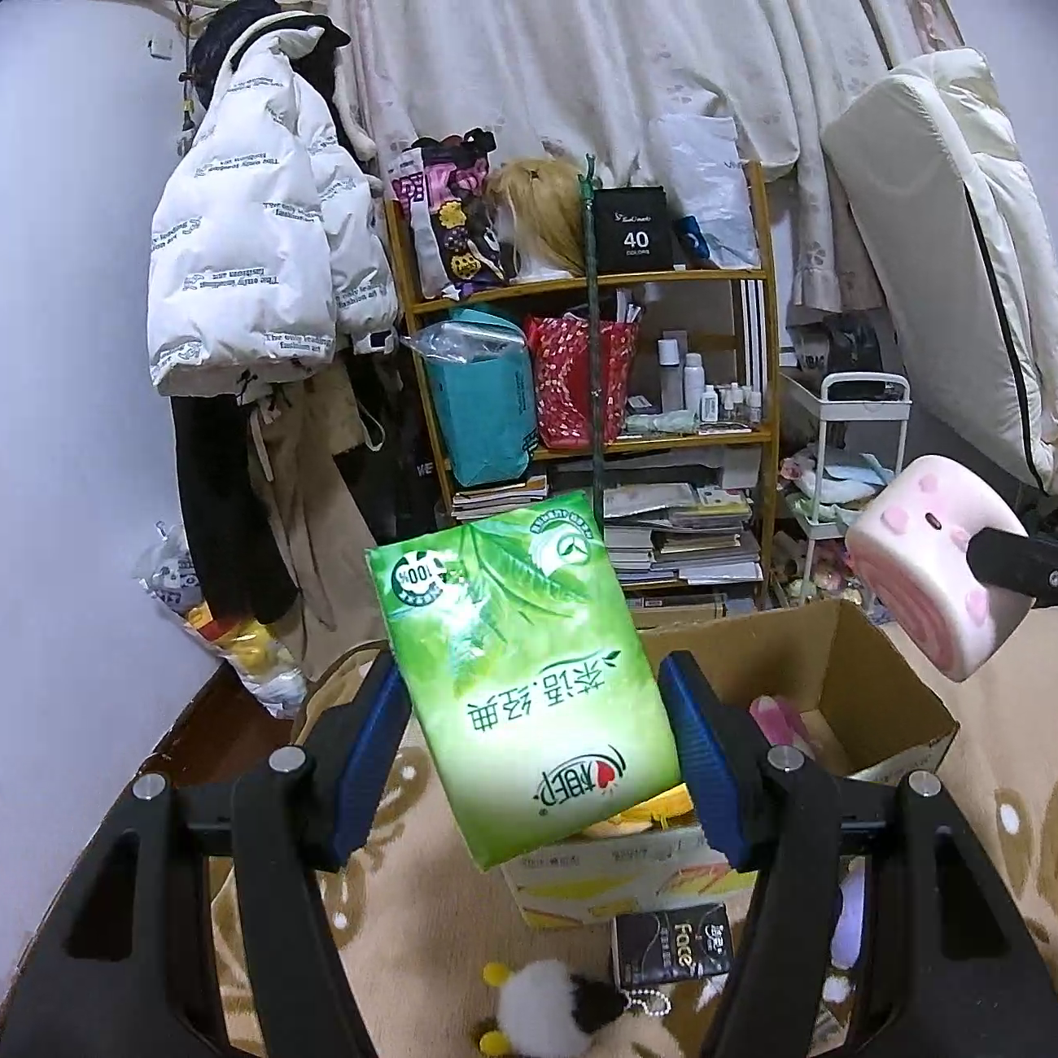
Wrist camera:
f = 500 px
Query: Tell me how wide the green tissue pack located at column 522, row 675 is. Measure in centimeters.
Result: Best guess: 4.9 centimeters.
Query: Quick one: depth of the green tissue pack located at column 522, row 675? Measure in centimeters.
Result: I'd say 9.5 centimeters.
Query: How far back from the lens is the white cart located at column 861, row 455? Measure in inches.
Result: It's roughly 36.4 inches from the lens.
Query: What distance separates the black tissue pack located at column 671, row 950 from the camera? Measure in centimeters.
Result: Close to 18.7 centimeters.
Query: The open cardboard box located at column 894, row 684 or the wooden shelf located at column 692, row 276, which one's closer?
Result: The open cardboard box sits closer.
